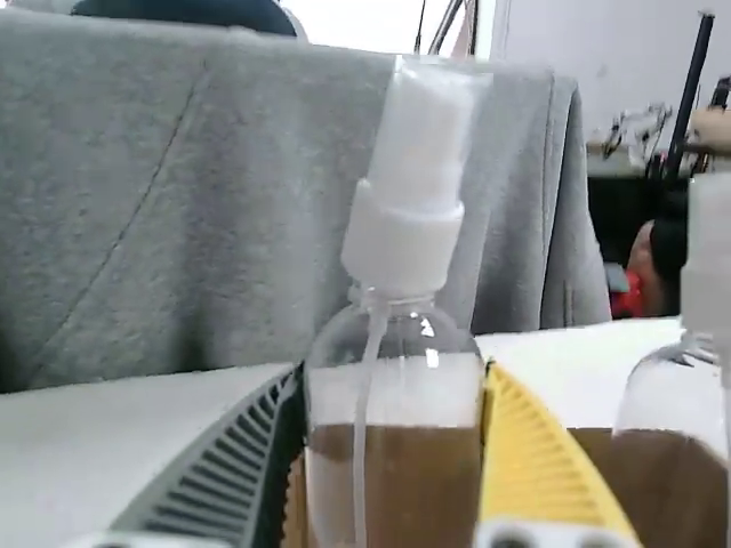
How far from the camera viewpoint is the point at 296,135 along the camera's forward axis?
0.27 meters

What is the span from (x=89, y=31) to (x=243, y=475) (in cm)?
22.1

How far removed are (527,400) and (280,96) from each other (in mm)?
204

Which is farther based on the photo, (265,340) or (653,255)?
(653,255)

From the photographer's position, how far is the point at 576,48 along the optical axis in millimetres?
2530

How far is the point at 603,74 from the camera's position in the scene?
2613 millimetres

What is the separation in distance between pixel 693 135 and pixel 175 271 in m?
1.94

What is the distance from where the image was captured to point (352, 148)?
288 mm

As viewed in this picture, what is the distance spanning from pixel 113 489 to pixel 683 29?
10.790 ft

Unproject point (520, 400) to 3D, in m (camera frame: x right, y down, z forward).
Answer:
(0.033, 0.026, 0.110)

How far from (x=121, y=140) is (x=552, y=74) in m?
0.27

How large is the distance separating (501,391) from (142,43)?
0.717 ft

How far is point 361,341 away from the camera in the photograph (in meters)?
0.10

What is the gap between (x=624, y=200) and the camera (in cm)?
189.9

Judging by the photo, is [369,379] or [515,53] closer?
[369,379]

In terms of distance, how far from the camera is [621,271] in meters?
1.34

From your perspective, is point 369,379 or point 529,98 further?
point 529,98

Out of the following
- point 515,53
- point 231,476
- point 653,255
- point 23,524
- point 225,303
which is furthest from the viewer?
point 515,53

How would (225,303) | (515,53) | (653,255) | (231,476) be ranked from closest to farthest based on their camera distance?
(231,476) < (225,303) < (653,255) < (515,53)

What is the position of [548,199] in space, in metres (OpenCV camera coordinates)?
(0.132, -0.055, 0.372)

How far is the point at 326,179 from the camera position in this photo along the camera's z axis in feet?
0.95

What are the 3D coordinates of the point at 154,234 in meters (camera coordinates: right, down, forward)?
(-0.108, -0.021, 0.265)

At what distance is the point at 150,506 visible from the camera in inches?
3.10
